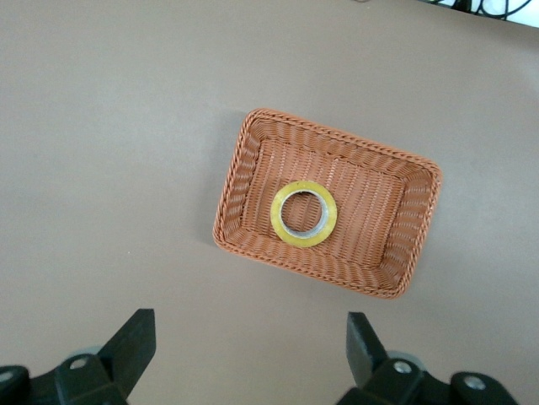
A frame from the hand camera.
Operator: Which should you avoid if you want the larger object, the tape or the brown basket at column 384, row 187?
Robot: the tape
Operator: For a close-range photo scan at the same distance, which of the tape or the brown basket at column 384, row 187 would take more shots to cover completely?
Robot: the brown basket
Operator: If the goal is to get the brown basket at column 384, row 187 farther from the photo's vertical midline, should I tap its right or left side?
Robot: left
